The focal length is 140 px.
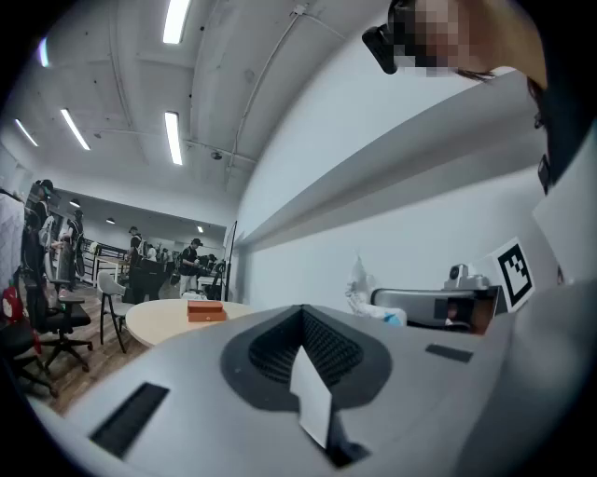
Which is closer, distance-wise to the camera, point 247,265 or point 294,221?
point 294,221

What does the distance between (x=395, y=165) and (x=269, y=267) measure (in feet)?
3.98

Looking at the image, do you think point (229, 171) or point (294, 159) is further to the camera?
point (229, 171)

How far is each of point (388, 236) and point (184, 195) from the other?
4.27 metres

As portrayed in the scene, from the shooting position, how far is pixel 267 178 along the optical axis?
1358mm

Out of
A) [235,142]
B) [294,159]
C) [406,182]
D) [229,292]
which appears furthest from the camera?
[229,292]

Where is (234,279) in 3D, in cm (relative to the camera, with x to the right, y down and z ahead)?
(-142.0, 91.7, 286.0)

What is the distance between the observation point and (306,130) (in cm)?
78.0

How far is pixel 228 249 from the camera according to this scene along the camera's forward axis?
84.05 inches

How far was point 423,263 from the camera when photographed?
0.34 meters

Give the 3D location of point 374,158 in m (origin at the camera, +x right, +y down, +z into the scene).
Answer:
(0.263, -0.279, 0.418)

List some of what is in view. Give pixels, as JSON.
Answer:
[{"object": "box", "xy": [204, 311]}]

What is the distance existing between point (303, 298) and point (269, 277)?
22.54 inches

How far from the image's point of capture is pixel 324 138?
0.59 metres

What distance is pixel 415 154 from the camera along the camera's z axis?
0.36 m

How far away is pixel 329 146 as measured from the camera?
1.754 feet

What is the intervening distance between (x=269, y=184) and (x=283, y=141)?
1.537ft

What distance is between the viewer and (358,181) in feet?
1.82
